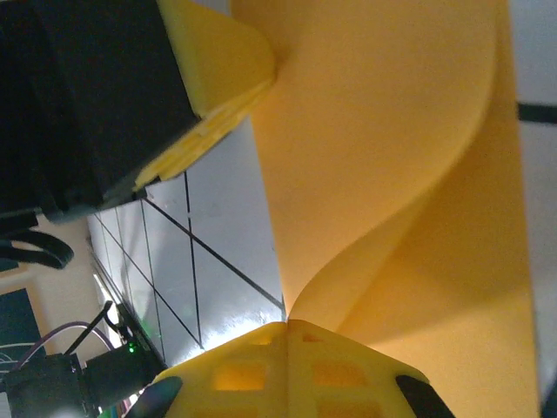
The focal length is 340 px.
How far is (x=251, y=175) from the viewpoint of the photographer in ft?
0.532

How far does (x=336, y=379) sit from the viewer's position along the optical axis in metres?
0.071

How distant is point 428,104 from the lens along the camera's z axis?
90 mm

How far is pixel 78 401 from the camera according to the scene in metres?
0.364

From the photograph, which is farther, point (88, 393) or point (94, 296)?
point (94, 296)

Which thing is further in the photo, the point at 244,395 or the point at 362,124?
the point at 362,124

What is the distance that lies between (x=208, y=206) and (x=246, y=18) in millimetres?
105

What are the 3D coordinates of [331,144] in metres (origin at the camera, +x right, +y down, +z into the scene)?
(0.018, -0.023, 0.119)

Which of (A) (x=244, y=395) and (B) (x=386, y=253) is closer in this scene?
(A) (x=244, y=395)

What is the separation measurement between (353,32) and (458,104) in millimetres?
39

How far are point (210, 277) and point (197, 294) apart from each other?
3.3 cm

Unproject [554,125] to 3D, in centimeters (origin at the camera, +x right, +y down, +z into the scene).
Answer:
(5.7, -1.8, 7.0)

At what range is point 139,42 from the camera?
0.092 meters

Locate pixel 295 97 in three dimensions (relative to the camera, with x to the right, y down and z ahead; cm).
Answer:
(0.6, -4.2, 12.7)

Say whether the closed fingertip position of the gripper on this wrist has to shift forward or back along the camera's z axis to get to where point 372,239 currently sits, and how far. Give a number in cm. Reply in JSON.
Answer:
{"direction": "forward", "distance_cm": 2.1}

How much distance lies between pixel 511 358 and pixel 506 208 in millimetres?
40

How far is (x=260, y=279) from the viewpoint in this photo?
17.7 centimetres

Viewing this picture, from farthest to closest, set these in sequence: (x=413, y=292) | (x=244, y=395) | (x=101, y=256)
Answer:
1. (x=101, y=256)
2. (x=413, y=292)
3. (x=244, y=395)

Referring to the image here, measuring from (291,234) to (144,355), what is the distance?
1.189ft

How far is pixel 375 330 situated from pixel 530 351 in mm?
48

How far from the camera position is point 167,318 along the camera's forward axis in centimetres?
33.3

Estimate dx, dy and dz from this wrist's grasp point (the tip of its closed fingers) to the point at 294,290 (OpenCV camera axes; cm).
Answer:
(0.5, 0.1, 6.3)

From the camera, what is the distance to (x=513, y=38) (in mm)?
72

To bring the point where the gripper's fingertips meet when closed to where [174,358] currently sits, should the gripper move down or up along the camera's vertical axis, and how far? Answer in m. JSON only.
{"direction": "down", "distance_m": 0.114}

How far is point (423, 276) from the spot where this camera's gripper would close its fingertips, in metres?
0.045

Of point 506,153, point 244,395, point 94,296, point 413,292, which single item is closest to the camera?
point 244,395

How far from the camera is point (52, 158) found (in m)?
0.101
